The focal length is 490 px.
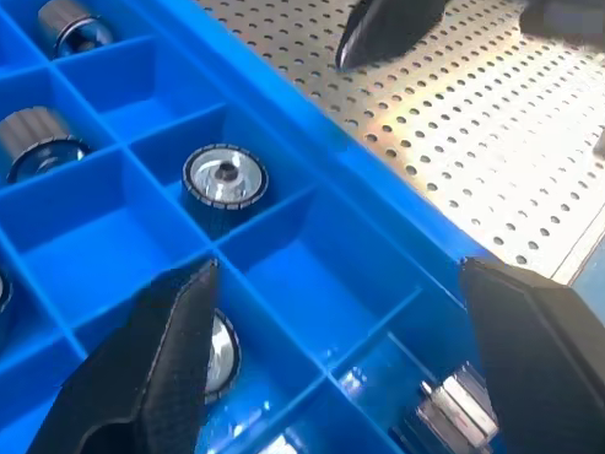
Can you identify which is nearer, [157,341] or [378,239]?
[157,341]

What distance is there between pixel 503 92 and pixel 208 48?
0.242 m

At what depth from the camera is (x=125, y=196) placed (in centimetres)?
19.8

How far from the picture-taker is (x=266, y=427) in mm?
139

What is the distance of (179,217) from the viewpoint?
0.172m

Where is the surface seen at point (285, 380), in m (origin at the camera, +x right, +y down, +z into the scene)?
(-0.006, 0.053, 0.166)

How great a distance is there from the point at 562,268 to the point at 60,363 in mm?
234

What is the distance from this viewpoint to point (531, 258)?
0.254 meters

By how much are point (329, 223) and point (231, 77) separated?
7.4cm

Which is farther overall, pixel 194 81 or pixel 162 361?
pixel 194 81

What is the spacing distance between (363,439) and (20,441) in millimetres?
106

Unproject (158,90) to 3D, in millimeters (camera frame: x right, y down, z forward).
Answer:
(-74, -70, 245)

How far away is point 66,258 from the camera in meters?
0.183

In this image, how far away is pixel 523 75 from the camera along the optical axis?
38.0 cm

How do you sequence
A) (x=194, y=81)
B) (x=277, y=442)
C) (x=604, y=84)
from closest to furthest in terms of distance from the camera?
(x=277, y=442) < (x=194, y=81) < (x=604, y=84)

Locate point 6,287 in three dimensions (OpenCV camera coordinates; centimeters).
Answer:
(-9.6, 2.0, 15.2)

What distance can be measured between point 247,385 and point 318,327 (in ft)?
0.120

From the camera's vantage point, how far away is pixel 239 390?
16.6cm

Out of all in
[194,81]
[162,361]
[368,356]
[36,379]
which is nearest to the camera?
[162,361]

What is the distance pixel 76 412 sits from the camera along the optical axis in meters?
0.061

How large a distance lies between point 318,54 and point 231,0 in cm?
8.1

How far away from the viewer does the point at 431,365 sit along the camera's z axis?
186 mm

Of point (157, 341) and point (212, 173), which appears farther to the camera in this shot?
point (212, 173)
